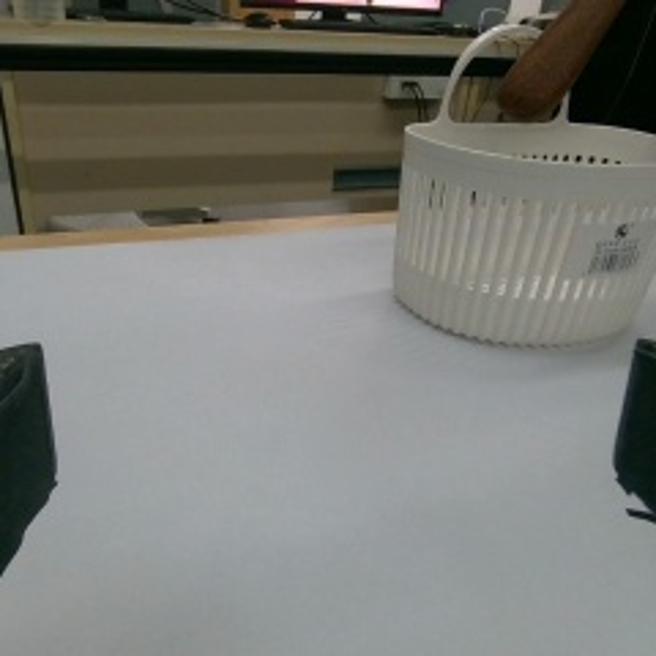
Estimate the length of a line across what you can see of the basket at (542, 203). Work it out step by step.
Physical size: about 16.0 cm
Opposite edges: (412, 125), (643, 295)
Apparent size = sqrt((643 - 412)^2 + (295 - 125)^2) = 287 px
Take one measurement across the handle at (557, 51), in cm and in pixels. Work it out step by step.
Physical size: about 2.8 cm
Opposite edges: (539, 36), (581, 72)
Apparent size = sqrt((581 - 539)^2 + (72 - 36)^2) = 55 px
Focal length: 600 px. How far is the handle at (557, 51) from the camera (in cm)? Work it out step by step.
Distance from the camera = focal length * physical size / apparent size = 600 * 2.8 / 55 = 30.5 cm
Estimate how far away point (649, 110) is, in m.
0.999
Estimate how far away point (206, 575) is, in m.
0.186
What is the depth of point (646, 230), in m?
0.296
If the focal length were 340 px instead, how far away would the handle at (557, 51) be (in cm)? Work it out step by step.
Distance from the camera = focal length * physical size / apparent size = 340 * 2.8 / 55 = 17.3 cm
